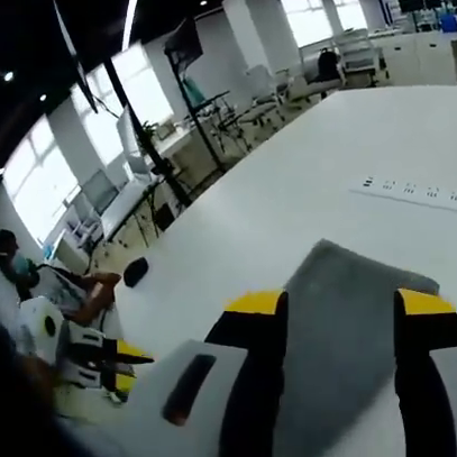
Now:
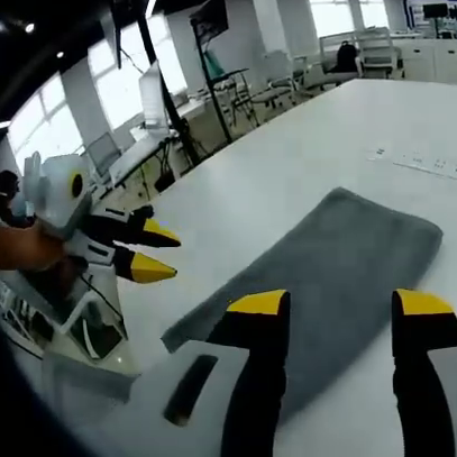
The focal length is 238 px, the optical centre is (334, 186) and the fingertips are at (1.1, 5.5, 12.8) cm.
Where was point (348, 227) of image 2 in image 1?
[338, 288]
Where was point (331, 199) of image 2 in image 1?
[317, 256]
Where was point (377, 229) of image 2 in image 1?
[369, 288]
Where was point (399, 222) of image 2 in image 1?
[392, 279]
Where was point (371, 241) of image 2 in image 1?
[363, 302]
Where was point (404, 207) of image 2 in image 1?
[397, 257]
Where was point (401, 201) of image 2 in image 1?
[393, 246]
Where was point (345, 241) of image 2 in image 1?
[336, 303]
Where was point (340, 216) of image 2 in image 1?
[329, 276]
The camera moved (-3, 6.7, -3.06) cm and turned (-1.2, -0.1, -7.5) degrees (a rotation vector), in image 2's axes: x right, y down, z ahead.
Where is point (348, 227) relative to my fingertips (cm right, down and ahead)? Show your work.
In image 1: (338, 288)
Lens distortion: too large to triangulate
Depth by eye ~ 32.8 cm
Right of the camera = (x - centre x) * depth / focal length = (348 - 334) * 32.8 / 238 = 1.9 cm
Down from the camera = (y - centre y) * depth / focal length = (227 - 186) * 32.8 / 238 = 5.7 cm
From the fingertips = (right, down, depth) - fingertips = (1.9, 5.7, 32.8) - (1.1, 5.5, 12.8) = (0.8, 0.2, 20.0) cm
Between the fingers? no
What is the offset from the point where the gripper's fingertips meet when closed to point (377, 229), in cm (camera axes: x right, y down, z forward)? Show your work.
In image 1: (369, 288)
Lens distortion: too large to triangulate
Depth by eye ~ 30.9 cm
Right of the camera ~ 5.8 cm
Down from the camera ~ 5.7 cm
From the fingertips = (right, down, depth) - fingertips = (5.8, 5.7, 30.9) - (1.1, 5.5, 12.8) = (4.7, 0.2, 18.1) cm
Between the fingers? no
